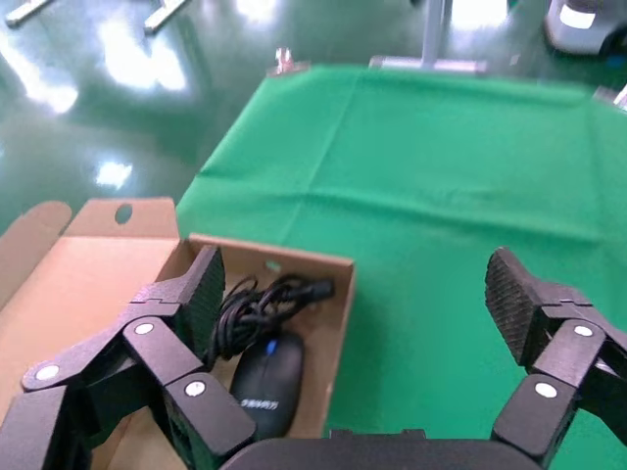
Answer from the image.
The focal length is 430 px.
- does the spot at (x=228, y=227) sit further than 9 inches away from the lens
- yes
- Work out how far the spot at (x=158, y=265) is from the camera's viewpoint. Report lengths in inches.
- 17.9 inches
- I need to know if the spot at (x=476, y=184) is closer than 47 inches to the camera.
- yes
